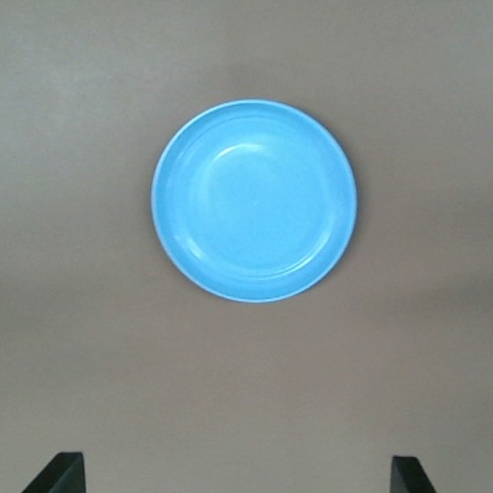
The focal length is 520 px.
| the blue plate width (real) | 200mm |
